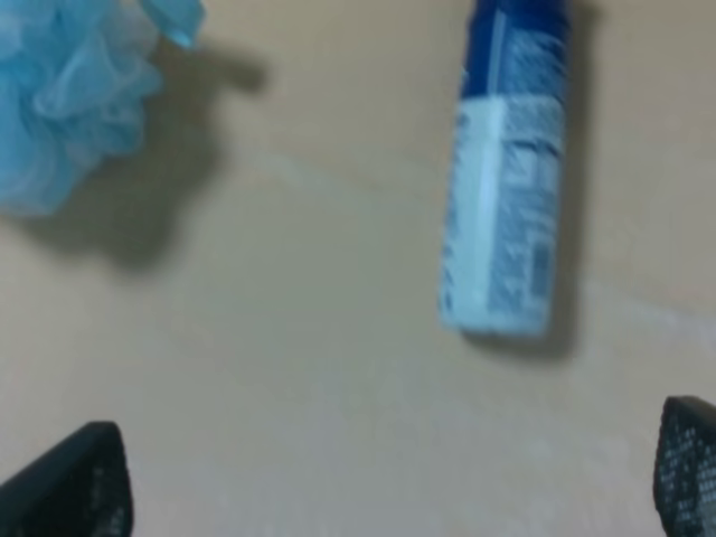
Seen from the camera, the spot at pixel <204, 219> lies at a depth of 14 inches.
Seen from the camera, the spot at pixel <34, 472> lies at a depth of 4 inches.
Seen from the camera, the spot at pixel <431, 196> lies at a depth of 13 inches.
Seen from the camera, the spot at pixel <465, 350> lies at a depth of 13 inches.
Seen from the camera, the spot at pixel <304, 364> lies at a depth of 13 inches.
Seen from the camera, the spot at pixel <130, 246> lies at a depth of 14 inches.
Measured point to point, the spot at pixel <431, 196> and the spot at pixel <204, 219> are 5 inches apart.
